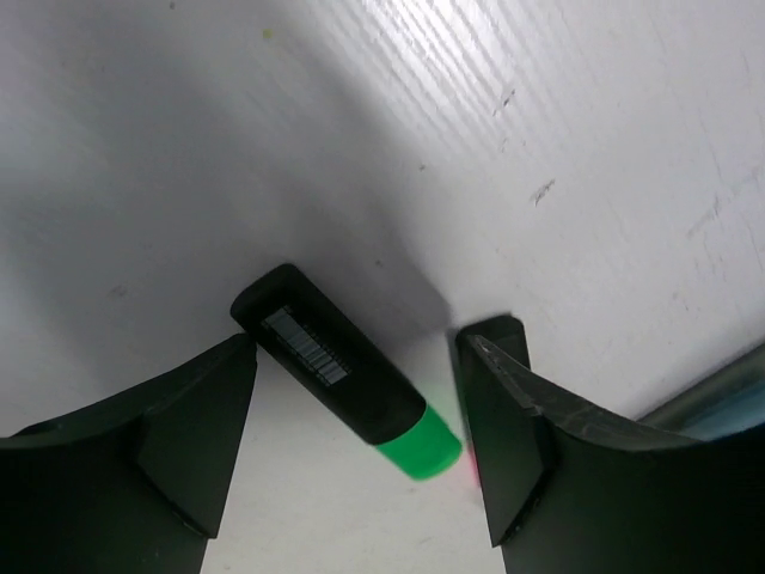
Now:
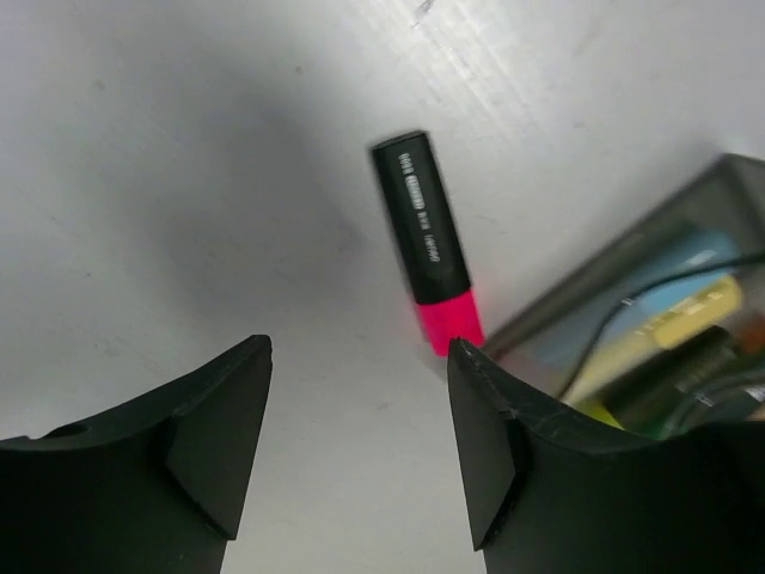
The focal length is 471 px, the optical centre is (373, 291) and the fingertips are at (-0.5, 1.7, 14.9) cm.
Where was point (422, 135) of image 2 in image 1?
[514, 319]
